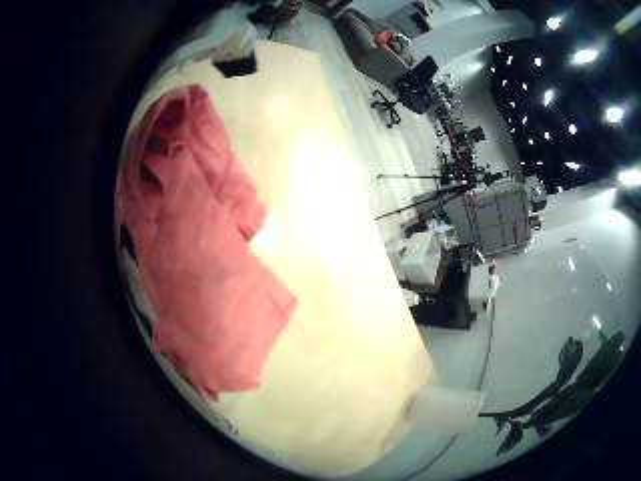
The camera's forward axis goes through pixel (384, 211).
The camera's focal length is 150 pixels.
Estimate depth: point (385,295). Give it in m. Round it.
0.29 metres
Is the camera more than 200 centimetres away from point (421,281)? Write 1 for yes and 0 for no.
0
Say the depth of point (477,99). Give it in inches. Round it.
224 inches
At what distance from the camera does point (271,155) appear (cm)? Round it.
17 centimetres
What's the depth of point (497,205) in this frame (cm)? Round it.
148 centimetres
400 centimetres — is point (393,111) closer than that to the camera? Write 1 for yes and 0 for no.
1
